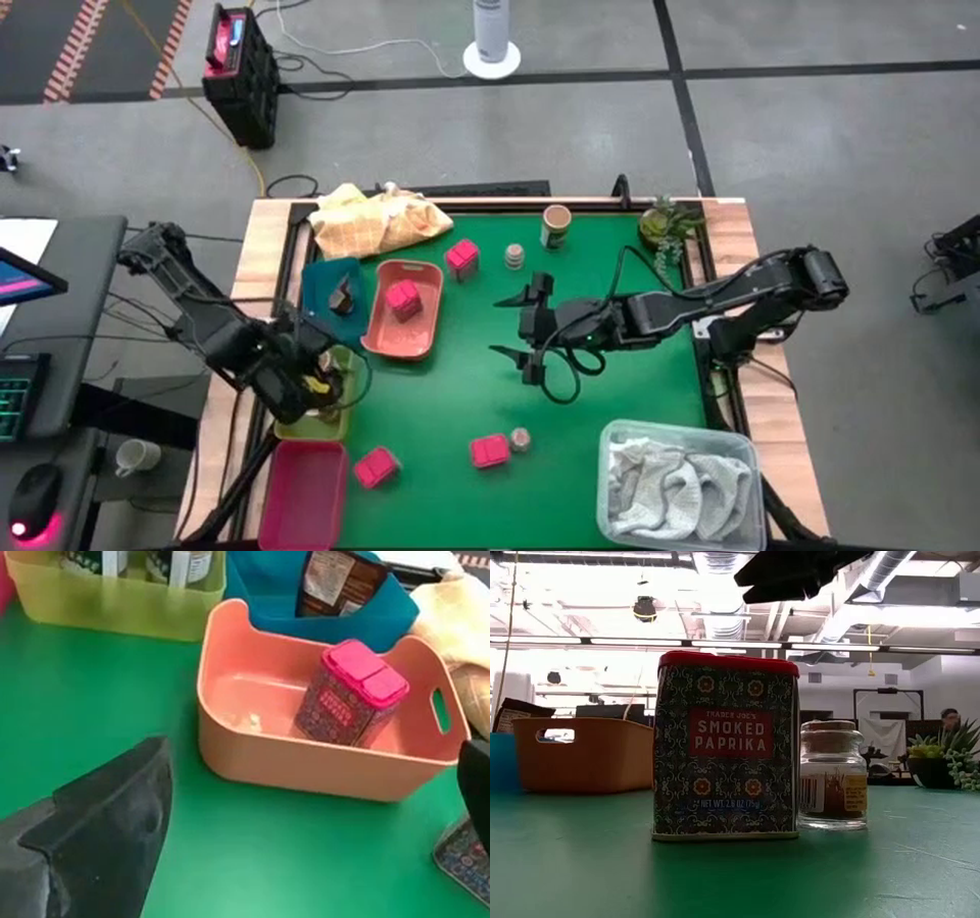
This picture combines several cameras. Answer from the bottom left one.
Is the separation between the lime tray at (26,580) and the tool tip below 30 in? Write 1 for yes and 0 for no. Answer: 1
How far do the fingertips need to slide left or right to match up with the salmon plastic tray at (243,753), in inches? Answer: 1.4 in to the left.
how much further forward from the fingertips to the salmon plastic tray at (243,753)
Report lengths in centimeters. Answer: 18.6 cm.
